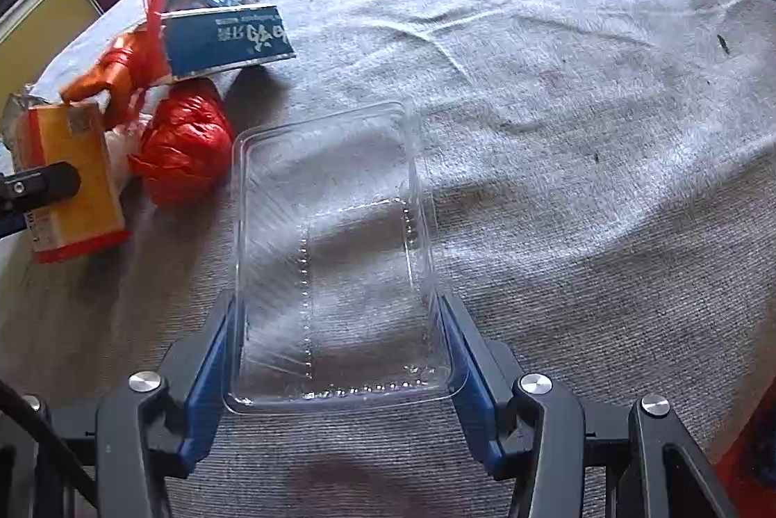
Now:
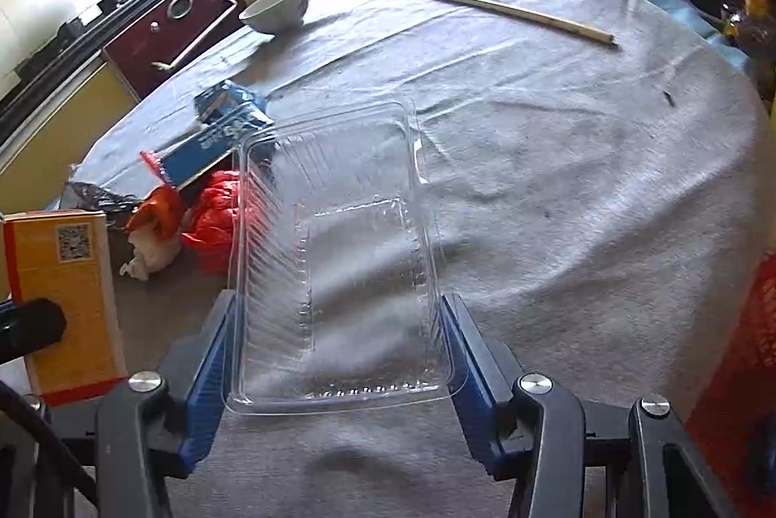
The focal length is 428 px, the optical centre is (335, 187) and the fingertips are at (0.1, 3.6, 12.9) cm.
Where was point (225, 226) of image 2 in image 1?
[182, 146]
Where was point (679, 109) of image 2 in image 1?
[735, 57]
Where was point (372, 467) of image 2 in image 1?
[371, 466]
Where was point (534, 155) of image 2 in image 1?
[573, 82]
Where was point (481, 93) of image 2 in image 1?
[502, 5]
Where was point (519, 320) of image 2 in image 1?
[570, 295]
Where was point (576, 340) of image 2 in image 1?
[639, 326]
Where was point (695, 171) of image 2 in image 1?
[761, 131]
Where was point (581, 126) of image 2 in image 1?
[626, 56]
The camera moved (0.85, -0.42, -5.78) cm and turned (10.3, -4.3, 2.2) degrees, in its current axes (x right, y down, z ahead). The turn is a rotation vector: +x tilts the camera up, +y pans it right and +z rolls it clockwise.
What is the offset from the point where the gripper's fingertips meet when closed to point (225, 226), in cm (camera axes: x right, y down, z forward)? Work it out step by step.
In image 1: (182, 146)
Lens distortion: too large to triangulate
Depth by eye ~ 25.8 cm
Right of the camera ~ -6.8 cm
Down from the camera ~ 2.4 cm
From the fingertips = (right, down, depth) - fingertips = (-6.8, 2.4, 25.8) - (0.1, 3.6, 12.9) = (-6.9, -1.2, 12.9) cm
Is that point where the fingertips would close? no
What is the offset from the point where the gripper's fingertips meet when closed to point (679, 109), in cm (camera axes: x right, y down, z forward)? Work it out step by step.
In image 1: (735, 57)
Lens distortion: too large to triangulate
Depth by eye ~ 19.2 cm
Right of the camera ~ 20.7 cm
Down from the camera ~ -4.7 cm
From the fingertips = (right, down, depth) - fingertips = (20.7, -4.7, 19.2) - (0.1, 3.6, 12.9) = (20.6, -8.3, 6.3) cm
Is that point where the fingertips would close? no
